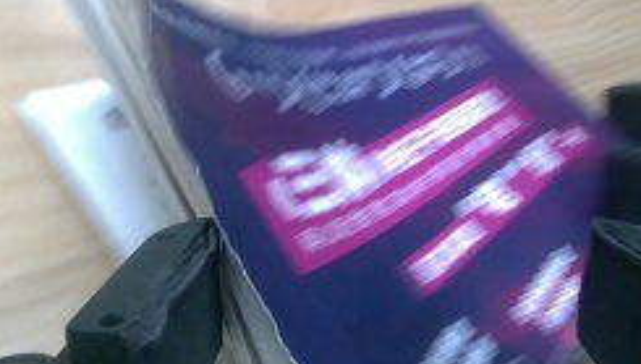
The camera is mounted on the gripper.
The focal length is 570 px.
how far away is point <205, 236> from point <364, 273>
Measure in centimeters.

It comes to 4 centimeters.

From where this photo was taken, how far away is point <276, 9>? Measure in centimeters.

Looks like 21 centimeters.

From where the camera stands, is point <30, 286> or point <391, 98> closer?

It looks like point <30, 286> is nearer.

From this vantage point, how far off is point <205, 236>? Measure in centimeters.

Point <205, 236> sits about 10 centimeters away.

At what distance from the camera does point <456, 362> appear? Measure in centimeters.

The camera is 11 centimeters from point <456, 362>.

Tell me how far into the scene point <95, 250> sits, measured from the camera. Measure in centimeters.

Close to 12 centimeters.

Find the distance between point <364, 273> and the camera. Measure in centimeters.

Roughly 12 centimeters.

